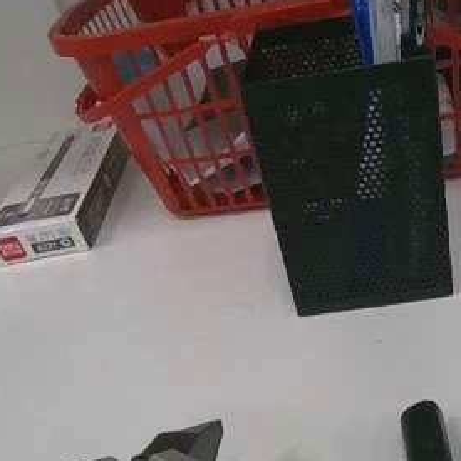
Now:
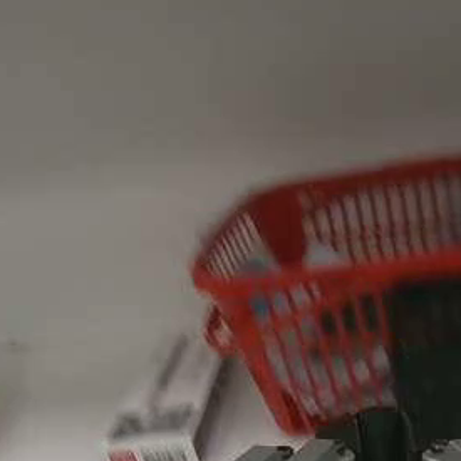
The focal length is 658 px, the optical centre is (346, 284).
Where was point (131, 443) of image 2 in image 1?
[16, 231]
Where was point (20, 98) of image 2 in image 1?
out of view
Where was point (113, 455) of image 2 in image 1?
out of view
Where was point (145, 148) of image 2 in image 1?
out of view
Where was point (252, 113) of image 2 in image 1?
out of view
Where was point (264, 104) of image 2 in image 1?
out of view
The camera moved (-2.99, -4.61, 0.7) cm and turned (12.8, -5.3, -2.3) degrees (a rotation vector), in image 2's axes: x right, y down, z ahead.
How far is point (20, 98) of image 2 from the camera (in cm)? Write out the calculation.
In image 1: out of view, so can't triangulate
Estimated depth ≈ 48.3 cm
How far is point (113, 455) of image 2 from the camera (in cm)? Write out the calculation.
In image 1: out of view, so can't triangulate
Estimated depth ≈ 37.9 cm
